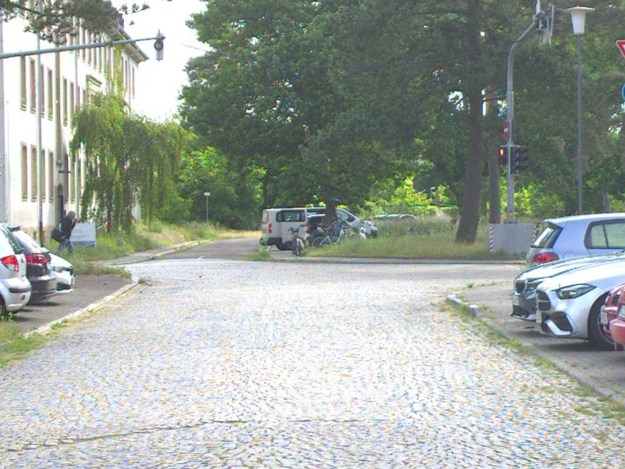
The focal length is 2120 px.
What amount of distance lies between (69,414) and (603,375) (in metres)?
6.10

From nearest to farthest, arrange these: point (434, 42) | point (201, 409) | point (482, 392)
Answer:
point (201, 409)
point (482, 392)
point (434, 42)

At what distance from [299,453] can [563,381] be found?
23.2 feet

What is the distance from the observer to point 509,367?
21152mm

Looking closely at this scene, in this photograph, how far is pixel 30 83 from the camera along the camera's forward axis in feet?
257

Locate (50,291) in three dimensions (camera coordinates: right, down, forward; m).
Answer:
(-3.77, 0.82, 30.61)

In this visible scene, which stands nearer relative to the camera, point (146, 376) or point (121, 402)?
point (121, 402)

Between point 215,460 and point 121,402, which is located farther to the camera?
point 121,402

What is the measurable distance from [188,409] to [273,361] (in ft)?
15.8

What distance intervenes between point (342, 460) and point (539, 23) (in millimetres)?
53841

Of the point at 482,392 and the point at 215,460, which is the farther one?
the point at 482,392

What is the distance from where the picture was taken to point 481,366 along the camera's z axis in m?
21.1

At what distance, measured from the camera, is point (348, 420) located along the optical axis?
15564 mm

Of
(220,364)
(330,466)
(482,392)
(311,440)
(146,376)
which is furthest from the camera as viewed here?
(220,364)

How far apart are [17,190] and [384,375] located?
58484 mm

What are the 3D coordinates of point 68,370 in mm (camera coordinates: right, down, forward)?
(-2382, 1320, 20788)

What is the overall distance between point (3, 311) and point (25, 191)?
49.6m

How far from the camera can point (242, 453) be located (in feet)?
43.1

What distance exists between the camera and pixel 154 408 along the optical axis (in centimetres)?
1653

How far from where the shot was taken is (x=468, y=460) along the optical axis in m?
12.9

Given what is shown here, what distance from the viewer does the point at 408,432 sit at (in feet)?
47.7

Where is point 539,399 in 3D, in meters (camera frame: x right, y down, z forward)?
(1.86, 1.34, 17.35)

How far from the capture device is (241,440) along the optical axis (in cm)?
1392
